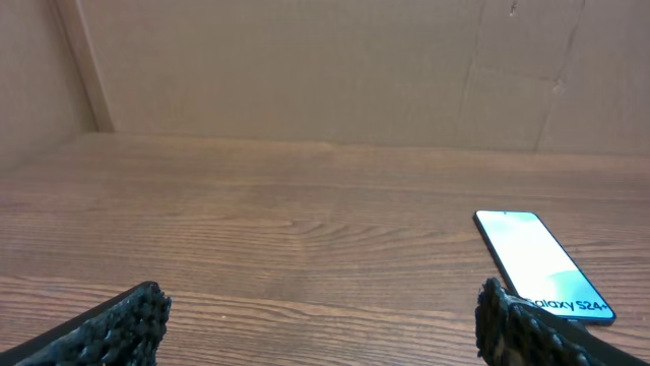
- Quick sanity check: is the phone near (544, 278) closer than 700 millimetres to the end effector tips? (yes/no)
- yes
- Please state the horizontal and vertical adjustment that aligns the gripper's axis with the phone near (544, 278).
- right 214 millimetres / down 150 millimetres
